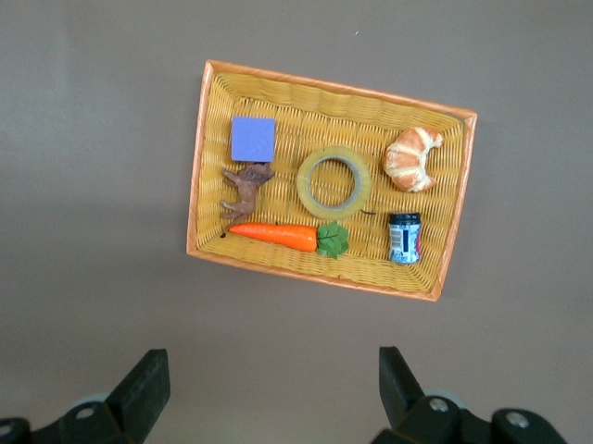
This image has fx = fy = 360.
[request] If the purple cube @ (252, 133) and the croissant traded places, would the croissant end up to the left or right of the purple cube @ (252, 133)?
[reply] left
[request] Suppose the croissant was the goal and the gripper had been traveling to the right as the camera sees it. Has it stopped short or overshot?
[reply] stopped short
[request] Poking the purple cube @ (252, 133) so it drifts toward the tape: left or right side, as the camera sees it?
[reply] left
